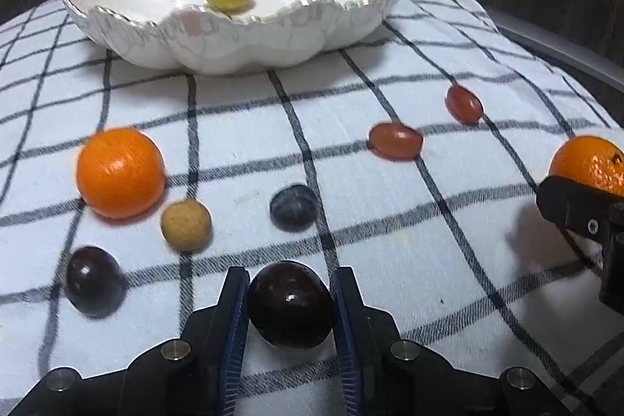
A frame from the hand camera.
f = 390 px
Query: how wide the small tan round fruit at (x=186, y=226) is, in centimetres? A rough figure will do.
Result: I'd estimate 2 centimetres.
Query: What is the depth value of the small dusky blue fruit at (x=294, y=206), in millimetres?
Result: The small dusky blue fruit at (x=294, y=206) sits about 168 millimetres away.
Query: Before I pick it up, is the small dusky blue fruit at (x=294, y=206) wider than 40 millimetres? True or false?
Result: false
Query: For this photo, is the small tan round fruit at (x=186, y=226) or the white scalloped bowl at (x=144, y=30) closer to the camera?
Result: The closer one is the small tan round fruit.
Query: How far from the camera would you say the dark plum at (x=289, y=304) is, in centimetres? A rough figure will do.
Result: That's 10 centimetres.
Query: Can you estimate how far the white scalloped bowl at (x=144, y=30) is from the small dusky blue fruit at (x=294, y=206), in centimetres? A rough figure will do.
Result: Approximately 13 centimetres.
